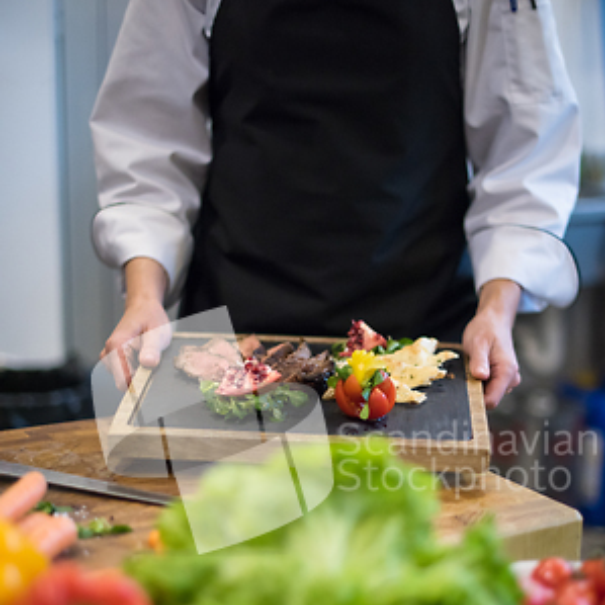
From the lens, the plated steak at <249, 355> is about 161.2 cm away.
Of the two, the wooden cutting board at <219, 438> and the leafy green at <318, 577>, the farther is the wooden cutting board.
